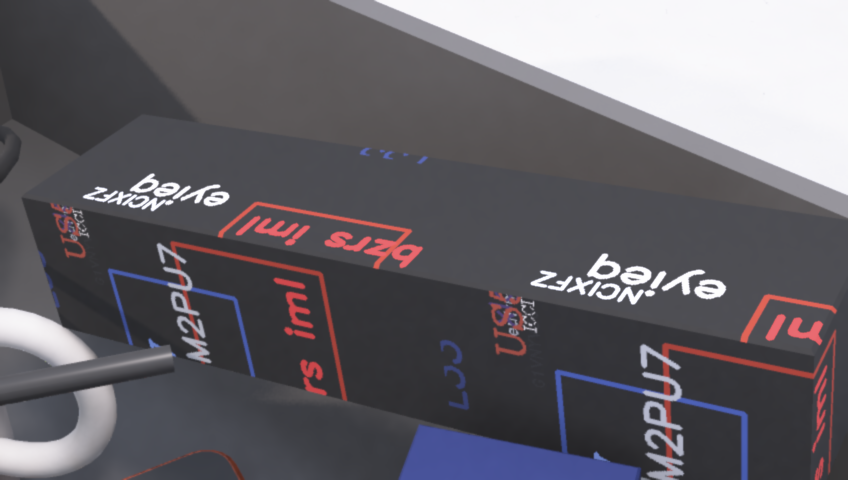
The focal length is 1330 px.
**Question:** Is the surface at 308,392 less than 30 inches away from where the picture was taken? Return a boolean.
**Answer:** true

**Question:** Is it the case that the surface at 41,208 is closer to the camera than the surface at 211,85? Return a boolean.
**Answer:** true

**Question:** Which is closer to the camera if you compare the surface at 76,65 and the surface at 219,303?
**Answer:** Looking at the surface at 76,65 and the surface at 219,303, the camera sits closer to the surface at 219,303.

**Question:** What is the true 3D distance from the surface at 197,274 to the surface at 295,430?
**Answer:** Measured in 3D, the distance from the surface at 197,274 to the surface at 295,430 is 4.8 inches.

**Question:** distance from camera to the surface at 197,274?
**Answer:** Measured from the camera, the surface at 197,274 is 11.9 inches away.

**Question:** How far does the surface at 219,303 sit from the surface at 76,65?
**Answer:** A straight line from the surface at 76,65 to the surface at 219,303 would be 8.1 inches long.

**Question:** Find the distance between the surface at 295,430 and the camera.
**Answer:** The picture puts the surface at 295,430 at a depth of 16.2 inches.

